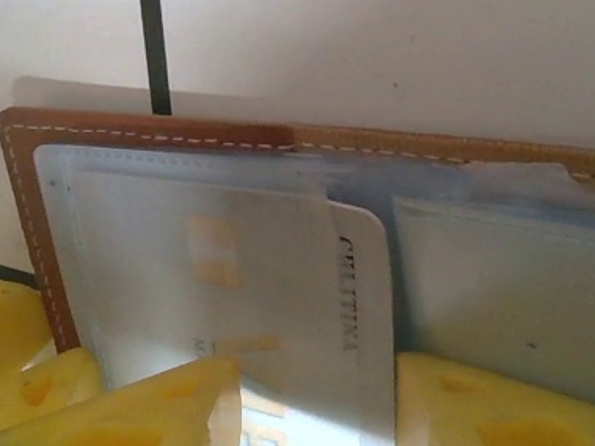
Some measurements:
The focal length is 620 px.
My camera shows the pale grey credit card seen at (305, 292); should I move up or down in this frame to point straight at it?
Head up to aim at the pale grey credit card seen at (305, 292).
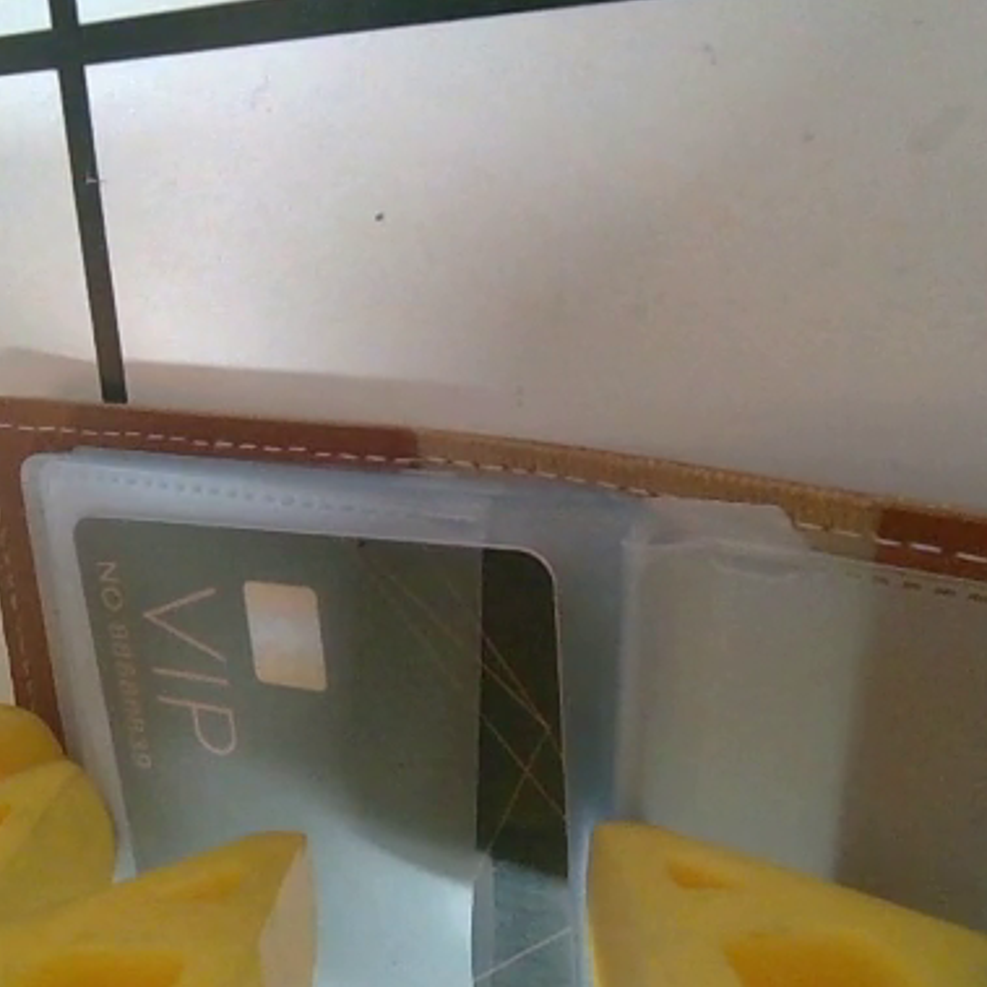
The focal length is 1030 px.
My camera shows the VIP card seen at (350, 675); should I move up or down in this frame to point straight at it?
Head up to aim at the VIP card seen at (350, 675).
